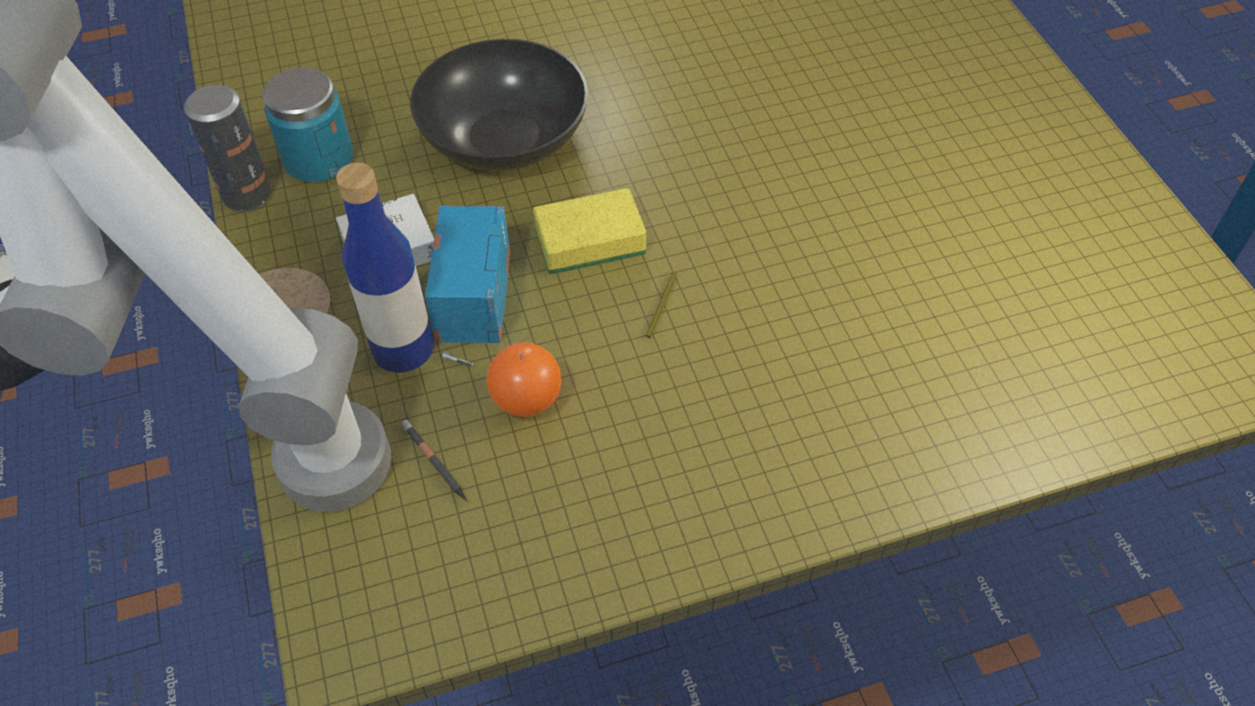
the sponge at (589, 231)/the spot at pixel (374, 453) closer to camera: The spot at pixel (374, 453).
camera-to-can at (229, 147) distance: 115.7 centimetres.
closest between the jar at (307, 124) and the spot at pixel (357, 546): The spot at pixel (357, 546).
the box at (468, 274) camera range: 108.4 centimetres.
